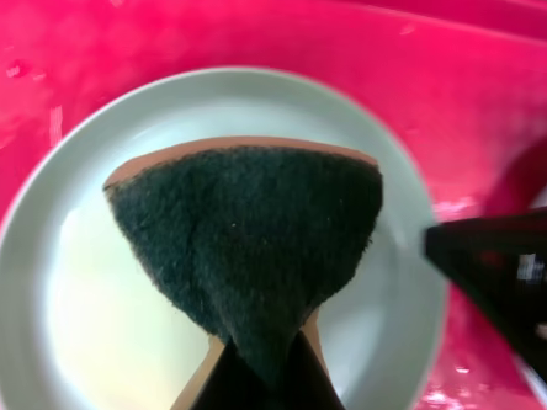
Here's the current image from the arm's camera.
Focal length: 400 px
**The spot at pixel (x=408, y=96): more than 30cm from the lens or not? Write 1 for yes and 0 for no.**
0

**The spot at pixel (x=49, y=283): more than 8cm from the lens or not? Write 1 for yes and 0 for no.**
1

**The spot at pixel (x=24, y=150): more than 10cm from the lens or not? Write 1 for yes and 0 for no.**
1

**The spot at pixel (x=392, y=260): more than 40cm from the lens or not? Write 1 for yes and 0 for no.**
0

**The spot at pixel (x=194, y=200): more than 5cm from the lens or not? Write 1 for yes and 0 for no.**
1

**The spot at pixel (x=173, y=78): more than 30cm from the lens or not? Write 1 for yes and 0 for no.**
0

